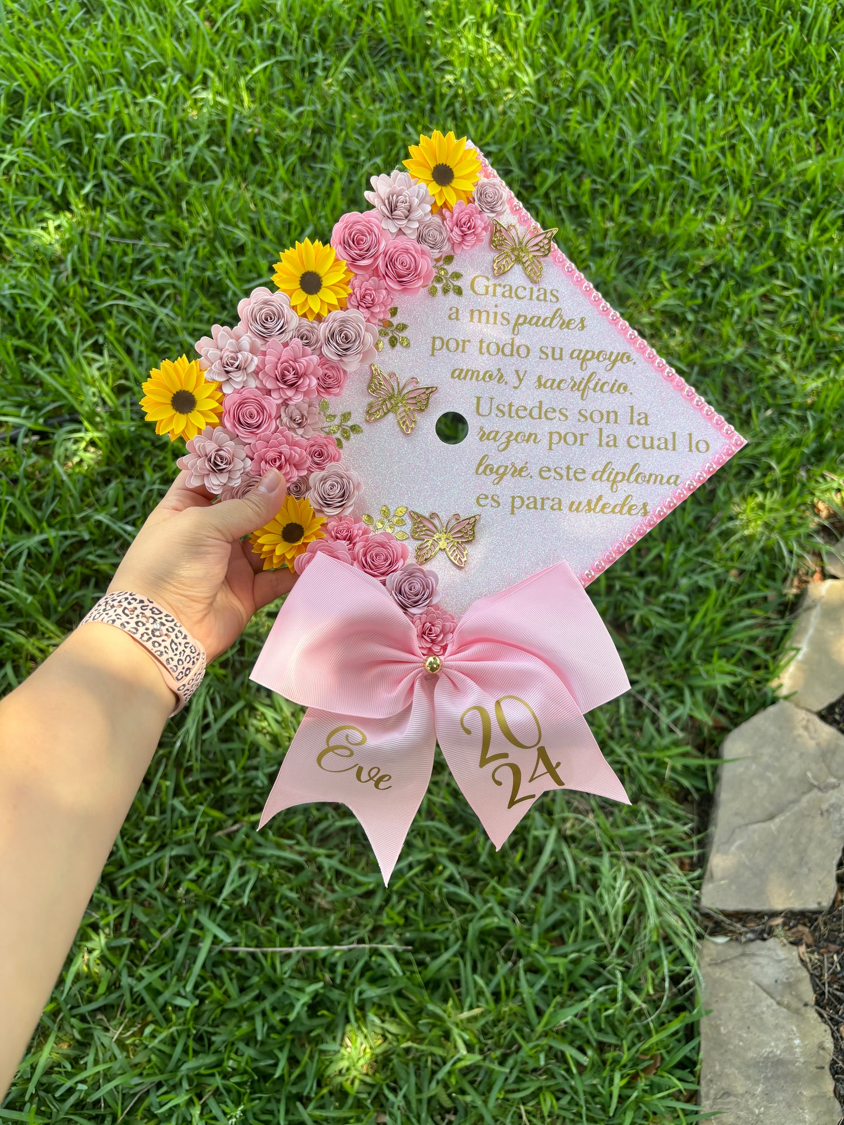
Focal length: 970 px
[INFO] camera-to-spot at (11, 960) distance: 47.2 cm.
[INFO] measured depth of the leopard print bracelet: 54.9 cm.
[INFO] the pink ribbon depth value: 51.0 cm.
[INFO] distance camera to the bow ribbon tail located at (363, 770): 52.1 cm.
[INFO] Distance (the bow ribbon tail located at (363, 770), the leopard print bracelet located at (155, 639)): 14.0 cm.
[INFO] the decorated graduation cap located at (440, 492) ↔ the pink ribbon located at (458, 706) distance: 12.7 cm.
[INFO] distance from camera to the decorated graduation cap: 56.1 cm.
[INFO] camera-to-spot at (537, 877) distance: 73.0 cm.
